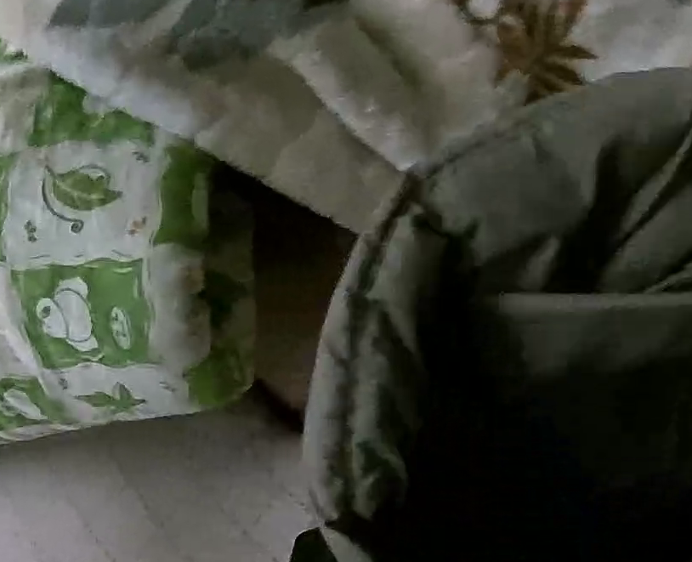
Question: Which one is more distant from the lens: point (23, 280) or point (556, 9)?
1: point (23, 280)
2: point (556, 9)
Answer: 2: point (556, 9)

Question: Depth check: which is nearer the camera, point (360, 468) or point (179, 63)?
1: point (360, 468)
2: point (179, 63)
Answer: 1: point (360, 468)

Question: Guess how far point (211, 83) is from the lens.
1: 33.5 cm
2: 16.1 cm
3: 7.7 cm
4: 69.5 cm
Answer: 2: 16.1 cm

